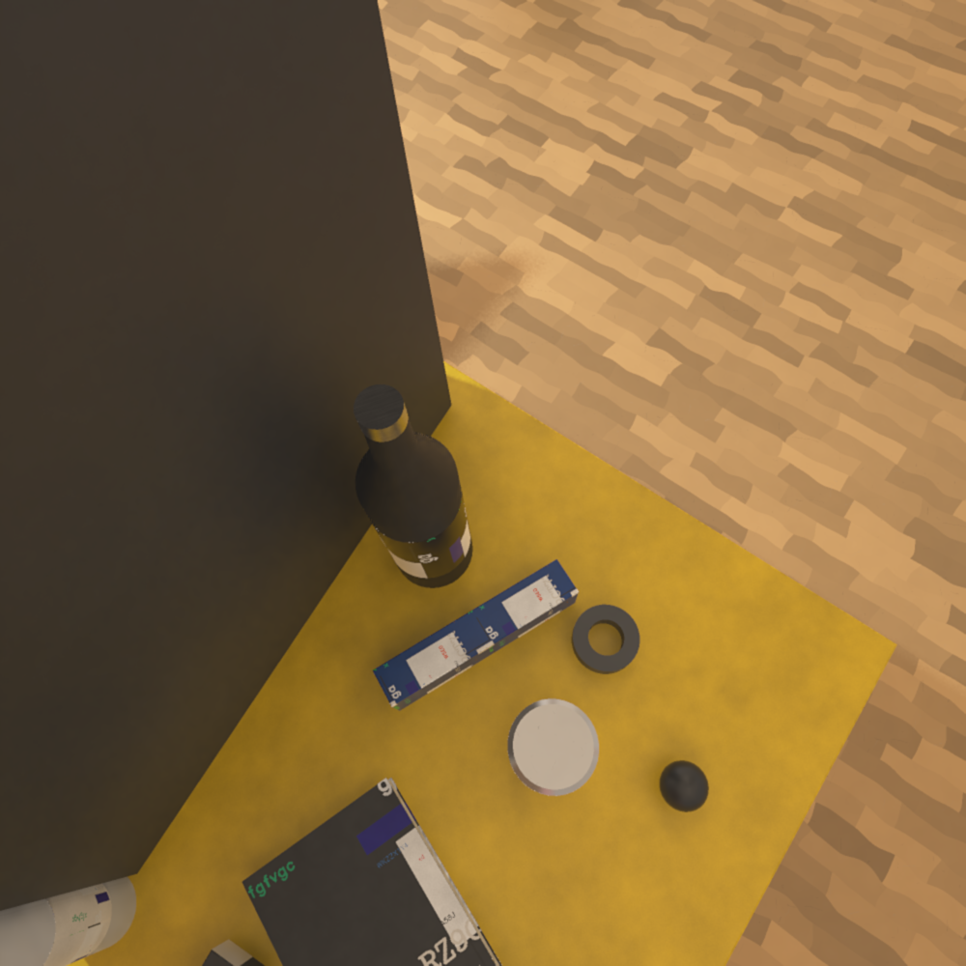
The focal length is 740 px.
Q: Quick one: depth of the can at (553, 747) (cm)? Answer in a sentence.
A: The camera is 52.8 cm from the can at (553, 747).
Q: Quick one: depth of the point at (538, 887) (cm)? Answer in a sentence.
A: The camera is 60.4 cm from the point at (538, 887).
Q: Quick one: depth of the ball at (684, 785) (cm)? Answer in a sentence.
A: The camera is 59.0 cm from the ball at (684, 785).
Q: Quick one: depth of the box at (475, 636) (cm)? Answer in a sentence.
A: The camera is 63.4 cm from the box at (475, 636).
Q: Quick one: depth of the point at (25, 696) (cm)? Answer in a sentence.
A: The camera is 38.0 cm from the point at (25, 696).
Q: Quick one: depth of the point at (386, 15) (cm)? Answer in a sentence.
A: The camera is 208.2 cm from the point at (386, 15).
